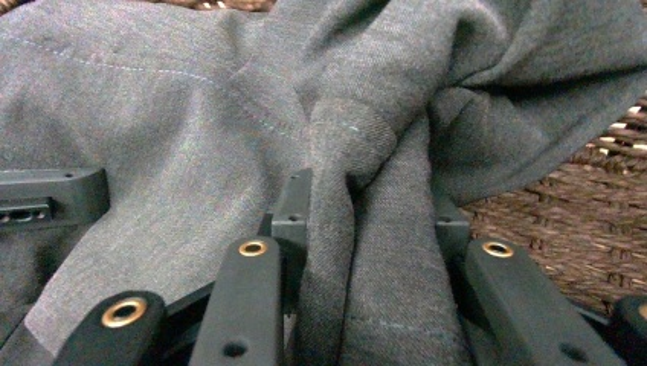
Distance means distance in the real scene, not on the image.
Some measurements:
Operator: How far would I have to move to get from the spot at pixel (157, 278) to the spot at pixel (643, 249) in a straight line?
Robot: ~18.6 centimetres
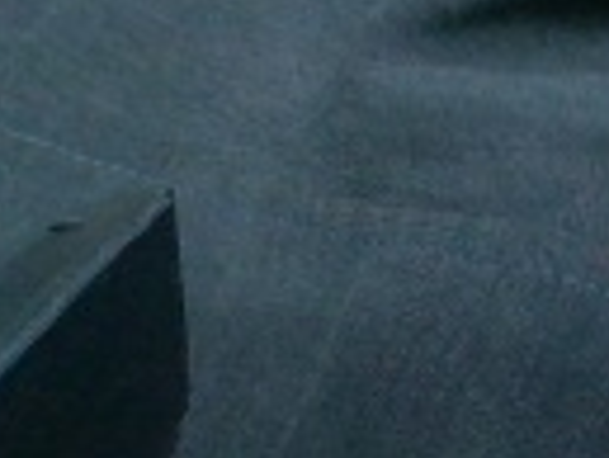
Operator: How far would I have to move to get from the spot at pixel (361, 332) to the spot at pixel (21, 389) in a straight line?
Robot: ~5.4 centimetres
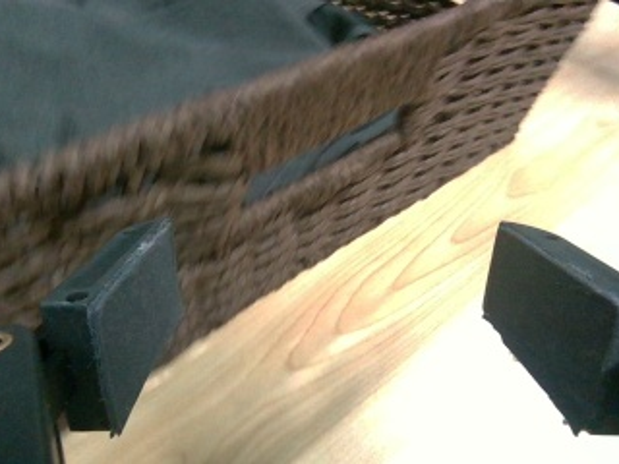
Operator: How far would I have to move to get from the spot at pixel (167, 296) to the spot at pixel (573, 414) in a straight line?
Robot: ~8.1 centimetres
